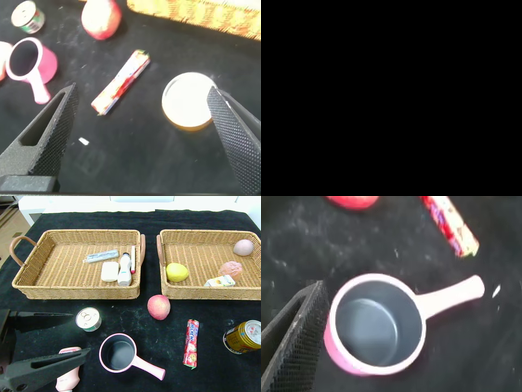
* **farther from viewpoint the pot near (374, 324) vs the point at (417, 344):** pot near (374, 324)
* **camera-to-point at (471, 251) distance (centimeters):** 38.6
* **further back: the point at (456, 298) or the point at (444, 217):** point at (444, 217)
* **the point at (442, 197) camera distance (centimeters):** 39.1
